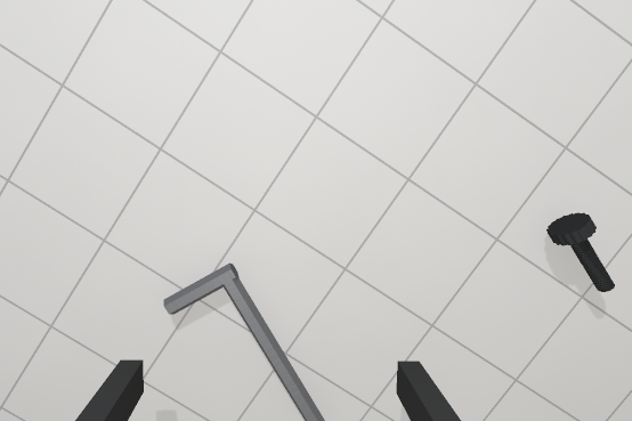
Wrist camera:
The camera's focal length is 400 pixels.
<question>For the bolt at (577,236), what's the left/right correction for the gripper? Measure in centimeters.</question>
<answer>right by 10.8 centimeters</answer>
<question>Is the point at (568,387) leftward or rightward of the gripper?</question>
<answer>right</answer>
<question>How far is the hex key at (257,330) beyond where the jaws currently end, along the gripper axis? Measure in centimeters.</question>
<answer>1.3 centimeters</answer>
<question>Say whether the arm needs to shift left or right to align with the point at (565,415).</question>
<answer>right</answer>
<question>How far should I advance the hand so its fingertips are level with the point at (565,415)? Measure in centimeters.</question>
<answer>1.8 centimeters</answer>
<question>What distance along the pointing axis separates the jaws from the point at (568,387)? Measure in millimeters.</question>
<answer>18 millimeters</answer>
